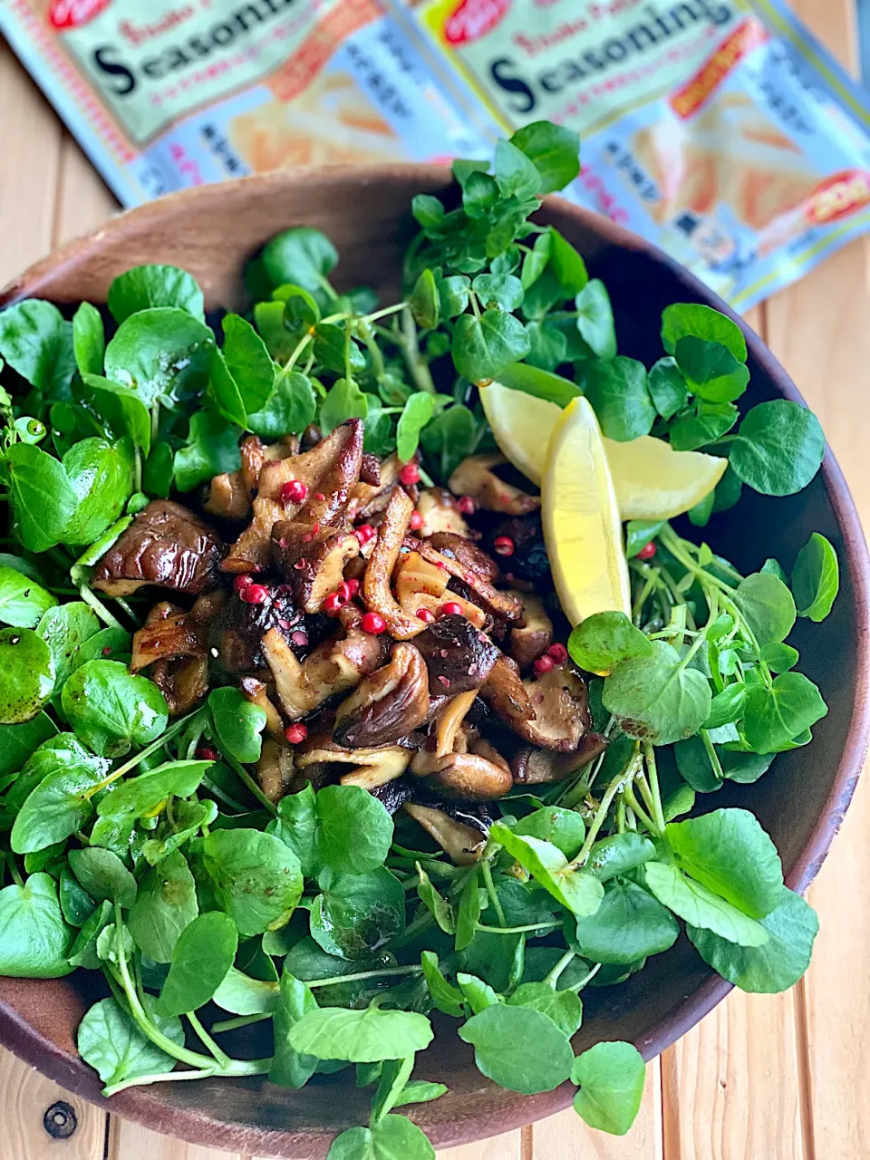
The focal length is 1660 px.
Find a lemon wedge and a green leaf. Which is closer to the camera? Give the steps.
Lemon wedge: at (629, 462), depth ≈ 49.5 cm
Green leaf: at (361, 1034), depth ≈ 40.1 cm
Depths: 40.1 < 49.5
Answer: green leaf
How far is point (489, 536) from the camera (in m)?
0.499
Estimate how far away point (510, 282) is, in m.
0.484
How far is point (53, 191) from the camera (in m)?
0.612
